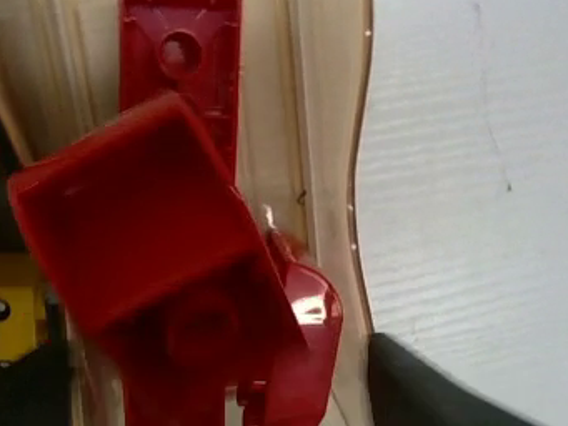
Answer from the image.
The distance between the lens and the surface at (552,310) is 241 millimeters.
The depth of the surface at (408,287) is 229 millimeters.
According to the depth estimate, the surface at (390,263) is 226 millimeters from the camera.
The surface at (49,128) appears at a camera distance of 193 millimeters.
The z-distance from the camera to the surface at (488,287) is 234 millimeters.
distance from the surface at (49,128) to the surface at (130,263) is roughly 89 millimeters
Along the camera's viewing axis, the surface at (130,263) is 122 millimeters out.
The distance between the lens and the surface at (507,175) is 224 millimeters.
